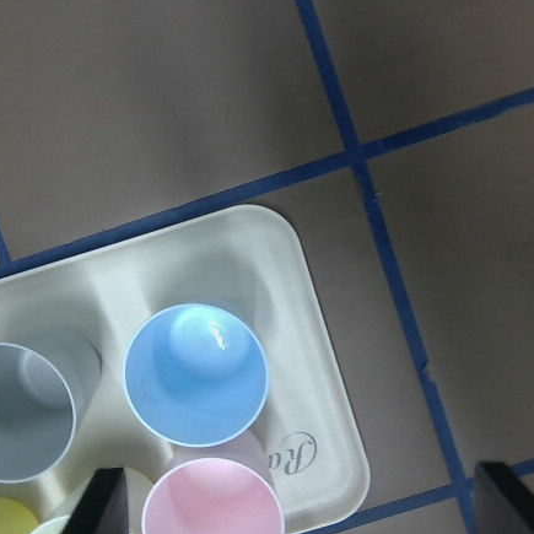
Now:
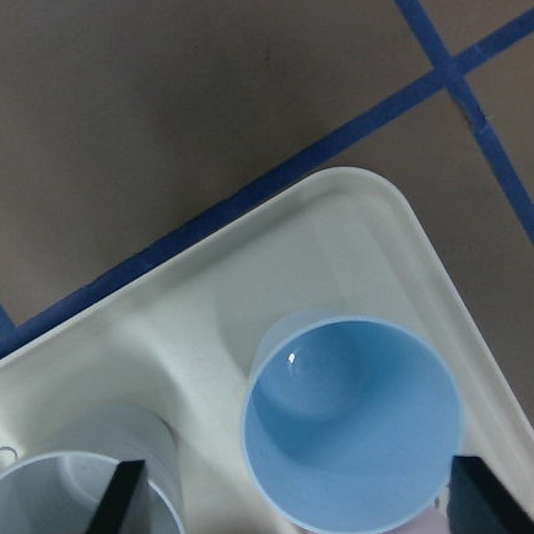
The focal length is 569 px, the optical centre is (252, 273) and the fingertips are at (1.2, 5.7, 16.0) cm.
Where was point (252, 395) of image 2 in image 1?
[141, 341]
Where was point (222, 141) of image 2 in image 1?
[182, 167]
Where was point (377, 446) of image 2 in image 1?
[227, 400]
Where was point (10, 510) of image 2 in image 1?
out of view
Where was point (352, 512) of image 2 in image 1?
[189, 432]
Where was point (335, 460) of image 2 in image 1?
[196, 402]
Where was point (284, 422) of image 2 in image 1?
[176, 371]
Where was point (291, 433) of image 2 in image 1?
[178, 379]
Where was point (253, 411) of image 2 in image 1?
[149, 354]
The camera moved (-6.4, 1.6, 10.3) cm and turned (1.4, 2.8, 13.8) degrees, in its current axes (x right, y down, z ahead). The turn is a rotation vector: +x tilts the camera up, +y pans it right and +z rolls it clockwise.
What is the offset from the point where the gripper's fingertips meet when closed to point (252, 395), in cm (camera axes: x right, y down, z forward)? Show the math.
Same point in image 1: (141, 341)
Lens distortion: small
Corrected for the turn = (141, 341) rotated by (-1.4, -2.8, -13.8) degrees = (133, 384)
Parallax in x = 133 − 252 = -119 px
Pixels from centre = 133 − 252 = -119 px
Depth = (focal length × move right − pixels from centre × move ahead) ÷ parallax = (569 × (-6.4) − (-119) × 10.3) ÷ (-119) = (-3641.6 − (-1225.7)) ÷ (-119) = -2415.9 ÷ (-119) = 20.3 cm
Right of the camera = (x − centre x) × depth ÷ focal length = (252 − 252) × 20.3 ÷ 569 = 0.0 cm
Down from the camera = (y − centre y) × depth ÷ focal length = (395 − 273) × 20.3 ÷ 569 = 4.4 cm
From the fingertips = (right, down, depth) − fingertips = (0.0, 4.4, 20.3) − (1.2, 5.7, 16.0) = (-1.2, -1.3, 4.3) cm
Would the fingertips close on that exact spot? no
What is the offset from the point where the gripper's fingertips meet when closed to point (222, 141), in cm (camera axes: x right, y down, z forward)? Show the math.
Same point in image 1: (182, 167)
Lens distortion: small
Corrected for the turn = (182, 167) rotated by (-1.4, -2.8, -13.8) degrees = (132, 204)
Parallax in x = 132 − 222 = -90 px
Pixels from centre = 132 − 252 = -120 px
Depth = (focal length × move right − pixels from centre × move ahead) ÷ parallax = (569 × (-6.4) − (-120) × 10.3) ÷ (-90) = (-3641.6 − (-1236)) ÷ (-90) = -2405.6 ÷ (-90) = 26.7 cm
Right of the camera = (x − centre x) × depth ÷ focal length = (222 − 252) × 26.7 ÷ 569 = -1.4 cm
Down from the camera = (y − centre y) × depth ÷ focal length = (141 − 273) × 26.7 ÷ 569 = -6.2 cm
From the fingertips = (right, down, depth) − fingertips = (-1.4, -6.2, 26.7) − (1.2, 5.7, 16.0) = (-2.6, -11.9, 10.7) cm
Would the fingertips close on that exact spot? no
